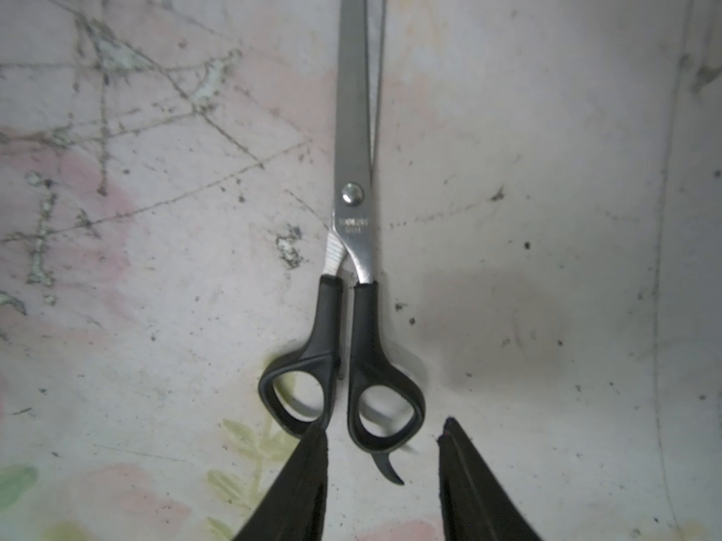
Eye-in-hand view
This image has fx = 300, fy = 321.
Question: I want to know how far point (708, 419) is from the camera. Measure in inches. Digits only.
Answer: 3.9

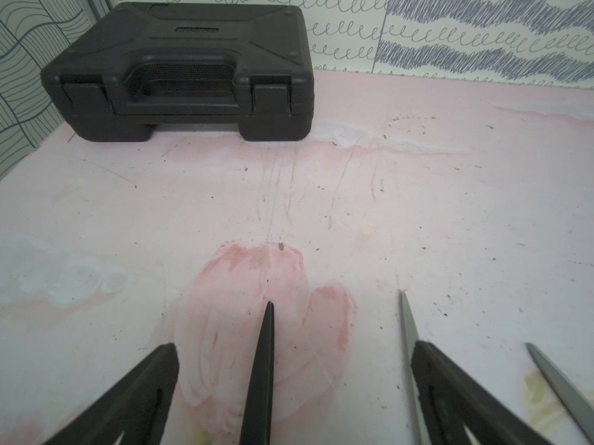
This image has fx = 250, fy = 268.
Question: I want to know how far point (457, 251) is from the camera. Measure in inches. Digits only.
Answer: 7.4

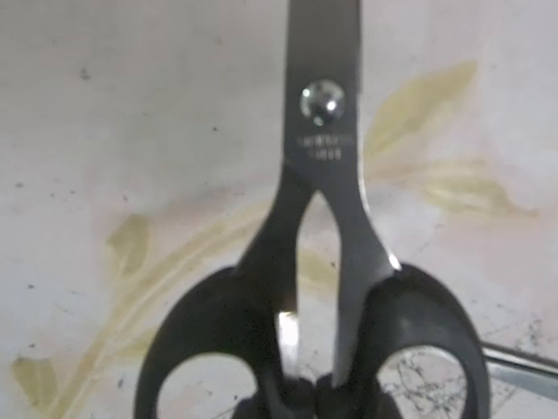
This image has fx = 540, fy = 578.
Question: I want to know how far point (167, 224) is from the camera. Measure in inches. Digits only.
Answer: 5.2

